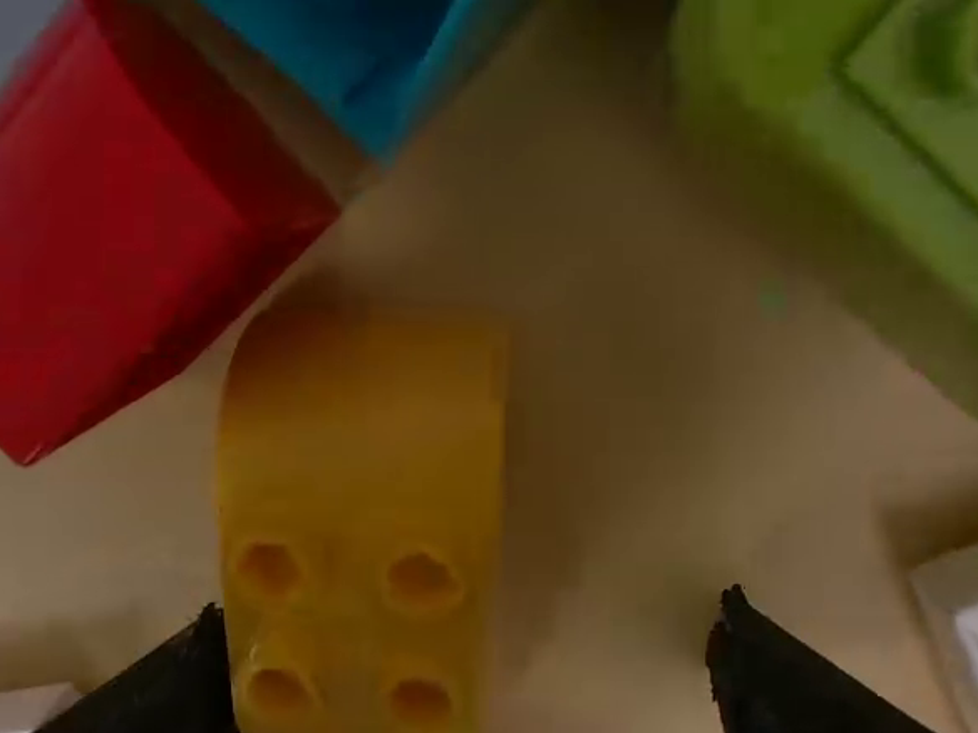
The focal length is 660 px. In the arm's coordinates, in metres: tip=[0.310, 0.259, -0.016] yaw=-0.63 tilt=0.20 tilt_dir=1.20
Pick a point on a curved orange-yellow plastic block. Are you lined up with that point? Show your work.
Curved orange-yellow plastic block: pixel (360, 439)
Spot straight below the gripper: (466, 645)
Offset right in the image ≈ -0.012 m
Offset up in the image ≈ 0.036 m
Image right, in the arm's axes = (cos(yaw), sin(yaw)) = (cos(-0.63), sin(-0.63)) = (0.808, -0.589)
Image up, in the arm's axes = (-sin(yaw), cos(yaw)) = (0.589, 0.808)
Move = offset right * image right + offset up * image up = -0.012 * (0.808, -0.589) + 0.036 * (0.589, 0.808) = (0.012, 0.036) m
New position = tip + move = (0.310, 0.259) + (0.012, 0.036) = (0.322, 0.295) m
Length of the move = sqrt(0.012^2 + 0.036^2) = 0.038 m
Lined up (within 0.02 m)? 0.038 >= 0.02, so no
